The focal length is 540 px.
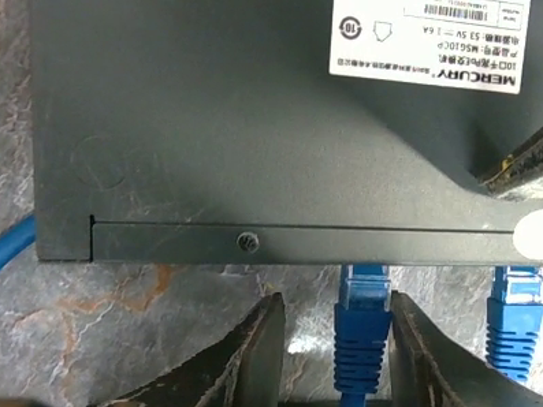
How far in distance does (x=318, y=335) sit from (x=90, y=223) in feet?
0.255

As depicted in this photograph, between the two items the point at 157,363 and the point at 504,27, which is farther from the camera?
the point at 157,363

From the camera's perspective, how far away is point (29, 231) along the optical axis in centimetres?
14.0

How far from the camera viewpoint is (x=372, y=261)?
122 mm

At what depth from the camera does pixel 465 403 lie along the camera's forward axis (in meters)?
0.071

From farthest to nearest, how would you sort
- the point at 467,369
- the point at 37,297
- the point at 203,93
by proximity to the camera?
the point at 37,297 → the point at 203,93 → the point at 467,369

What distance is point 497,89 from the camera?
119 mm

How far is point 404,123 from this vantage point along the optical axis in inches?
4.66

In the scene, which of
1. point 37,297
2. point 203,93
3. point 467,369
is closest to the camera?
point 467,369

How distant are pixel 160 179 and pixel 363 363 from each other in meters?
0.065

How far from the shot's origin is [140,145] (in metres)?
0.115

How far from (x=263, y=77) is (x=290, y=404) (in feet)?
0.332

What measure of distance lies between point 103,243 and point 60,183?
0.015 metres

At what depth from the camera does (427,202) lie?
0.121m

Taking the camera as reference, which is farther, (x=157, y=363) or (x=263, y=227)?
(x=157, y=363)

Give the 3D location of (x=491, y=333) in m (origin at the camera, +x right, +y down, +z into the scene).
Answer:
(0.060, 0.036, 0.139)

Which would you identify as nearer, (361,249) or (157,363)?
(361,249)

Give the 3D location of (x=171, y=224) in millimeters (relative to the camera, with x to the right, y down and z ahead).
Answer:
(-21, 5, 117)

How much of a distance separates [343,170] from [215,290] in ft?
0.186

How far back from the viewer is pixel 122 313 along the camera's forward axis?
150 mm

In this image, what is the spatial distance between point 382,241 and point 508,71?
0.049m

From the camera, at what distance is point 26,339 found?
0.147m

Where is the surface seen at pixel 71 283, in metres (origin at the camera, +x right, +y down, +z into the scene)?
(-0.052, 0.021, 0.146)
